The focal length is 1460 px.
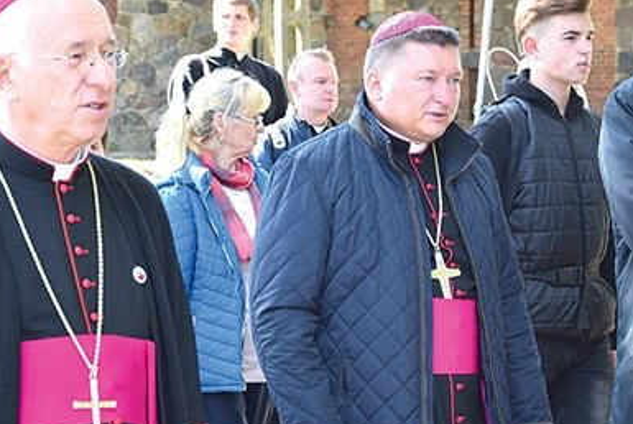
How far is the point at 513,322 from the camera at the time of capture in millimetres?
4291

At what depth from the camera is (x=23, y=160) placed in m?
3.11

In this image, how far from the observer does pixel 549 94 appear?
5.41 m

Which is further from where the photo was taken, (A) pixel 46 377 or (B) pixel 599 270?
(B) pixel 599 270

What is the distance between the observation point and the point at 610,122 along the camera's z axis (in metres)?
4.48

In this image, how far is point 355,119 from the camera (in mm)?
4196

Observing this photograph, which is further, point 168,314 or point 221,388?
point 221,388

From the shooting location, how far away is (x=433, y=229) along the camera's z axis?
408cm

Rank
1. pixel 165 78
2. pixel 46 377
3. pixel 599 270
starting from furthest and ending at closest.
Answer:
pixel 165 78, pixel 599 270, pixel 46 377

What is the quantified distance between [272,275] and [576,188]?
168 cm

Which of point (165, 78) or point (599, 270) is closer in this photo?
point (599, 270)

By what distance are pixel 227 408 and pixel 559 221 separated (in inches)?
57.8

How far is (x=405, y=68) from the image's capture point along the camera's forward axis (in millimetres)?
4109

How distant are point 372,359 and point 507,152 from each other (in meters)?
1.58

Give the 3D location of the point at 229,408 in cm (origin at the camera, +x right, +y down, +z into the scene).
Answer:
(-34, 76, 561)

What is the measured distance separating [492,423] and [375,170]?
776mm

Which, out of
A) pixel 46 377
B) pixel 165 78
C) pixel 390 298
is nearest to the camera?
pixel 46 377

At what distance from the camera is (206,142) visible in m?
5.81

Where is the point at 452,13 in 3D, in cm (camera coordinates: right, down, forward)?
(187, -272, 1996)

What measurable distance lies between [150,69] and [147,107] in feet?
1.77

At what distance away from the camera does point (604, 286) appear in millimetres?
5356

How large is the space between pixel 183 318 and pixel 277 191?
90cm

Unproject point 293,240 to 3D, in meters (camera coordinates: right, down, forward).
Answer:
(-0.06, 0.08, 3.99)
